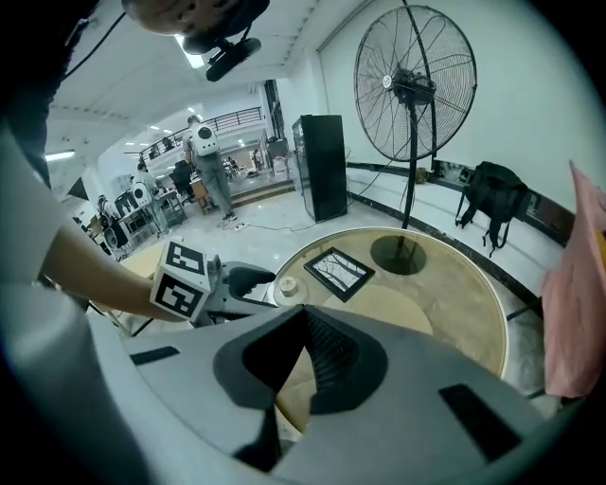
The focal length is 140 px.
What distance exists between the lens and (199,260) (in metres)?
0.176

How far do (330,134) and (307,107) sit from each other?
1.983m

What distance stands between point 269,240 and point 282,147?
3116mm

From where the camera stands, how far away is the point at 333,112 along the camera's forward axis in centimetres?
200.0

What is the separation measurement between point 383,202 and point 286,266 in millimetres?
1557

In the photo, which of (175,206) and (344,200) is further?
(175,206)

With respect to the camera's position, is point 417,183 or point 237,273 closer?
point 237,273

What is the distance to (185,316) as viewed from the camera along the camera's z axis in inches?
5.76

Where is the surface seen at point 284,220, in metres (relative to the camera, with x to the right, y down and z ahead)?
(-0.282, -0.223, 1.880)

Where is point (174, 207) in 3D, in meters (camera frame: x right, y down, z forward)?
(-3.236, -0.717, 2.774)

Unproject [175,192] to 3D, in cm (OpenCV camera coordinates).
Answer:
(-327.7, -111.4, 279.0)

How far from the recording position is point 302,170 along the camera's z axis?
152.7cm

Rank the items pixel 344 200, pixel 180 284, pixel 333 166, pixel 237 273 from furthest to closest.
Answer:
pixel 344 200
pixel 333 166
pixel 237 273
pixel 180 284

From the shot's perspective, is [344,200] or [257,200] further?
[257,200]

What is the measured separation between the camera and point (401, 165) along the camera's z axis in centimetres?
134.9

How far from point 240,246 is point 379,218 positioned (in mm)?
1594

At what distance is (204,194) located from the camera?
108.71 inches

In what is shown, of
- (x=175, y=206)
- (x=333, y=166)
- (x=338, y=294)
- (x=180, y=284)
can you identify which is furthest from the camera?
(x=175, y=206)

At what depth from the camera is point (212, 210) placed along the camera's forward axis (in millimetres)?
3051

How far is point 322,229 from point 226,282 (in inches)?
53.38

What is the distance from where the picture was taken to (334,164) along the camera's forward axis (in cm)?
135.5

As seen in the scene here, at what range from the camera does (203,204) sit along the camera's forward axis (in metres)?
2.936

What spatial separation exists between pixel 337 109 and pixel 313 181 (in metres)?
1.706
